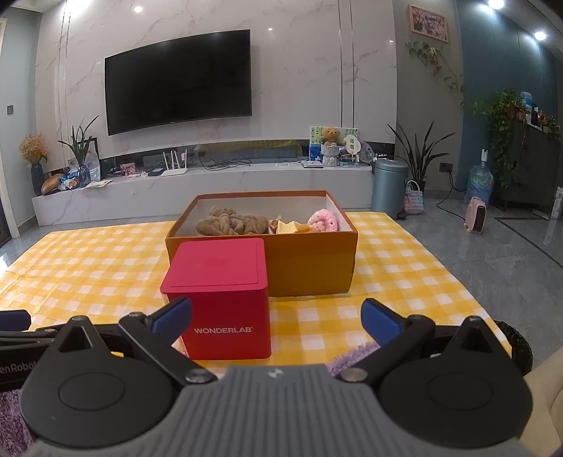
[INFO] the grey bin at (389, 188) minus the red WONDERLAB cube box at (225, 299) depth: 4.6 feet.
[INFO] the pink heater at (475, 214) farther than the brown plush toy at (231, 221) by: 3.3 feet.
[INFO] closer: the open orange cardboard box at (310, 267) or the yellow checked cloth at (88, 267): The open orange cardboard box.
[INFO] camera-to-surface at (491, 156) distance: 6.2 feet.
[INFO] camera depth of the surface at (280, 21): 5.0 feet.
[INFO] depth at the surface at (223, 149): 6.5 feet.
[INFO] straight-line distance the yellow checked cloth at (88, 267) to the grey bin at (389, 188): 5.7 feet.
